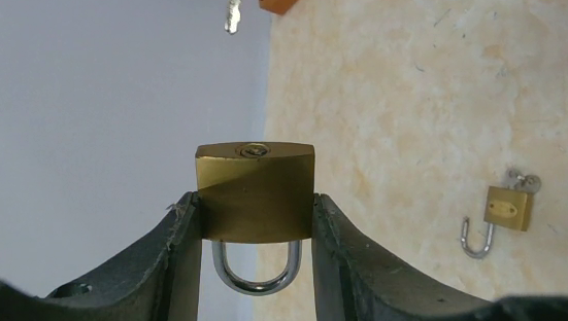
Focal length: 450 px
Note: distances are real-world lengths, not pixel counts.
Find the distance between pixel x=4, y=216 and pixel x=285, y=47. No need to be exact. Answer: 50cm
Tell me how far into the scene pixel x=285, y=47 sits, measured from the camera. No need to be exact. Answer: 75cm
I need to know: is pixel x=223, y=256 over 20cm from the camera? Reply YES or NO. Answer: NO
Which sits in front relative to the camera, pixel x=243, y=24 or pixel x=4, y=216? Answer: Pixel x=4, y=216
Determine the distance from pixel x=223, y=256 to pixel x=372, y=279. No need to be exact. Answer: 8cm
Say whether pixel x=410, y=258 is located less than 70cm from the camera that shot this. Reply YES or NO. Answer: YES
